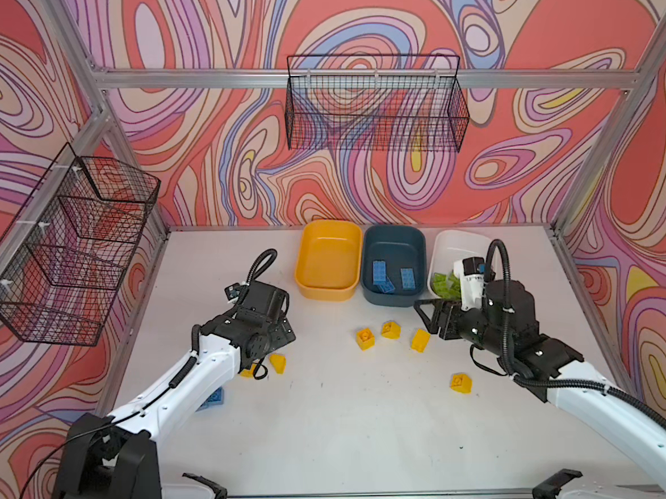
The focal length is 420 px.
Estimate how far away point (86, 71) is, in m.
0.891
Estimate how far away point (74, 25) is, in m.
0.844
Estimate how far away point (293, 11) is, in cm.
85.6
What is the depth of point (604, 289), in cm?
108.2
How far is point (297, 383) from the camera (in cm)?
92.7
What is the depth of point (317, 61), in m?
0.931
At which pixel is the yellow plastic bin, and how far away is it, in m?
(327, 269), 1.129 m
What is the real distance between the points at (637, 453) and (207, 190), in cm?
110.4
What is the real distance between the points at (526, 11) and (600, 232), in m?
0.583
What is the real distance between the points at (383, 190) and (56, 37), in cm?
81.7
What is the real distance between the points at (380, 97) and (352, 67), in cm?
9.8
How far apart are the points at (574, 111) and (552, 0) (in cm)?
27.8
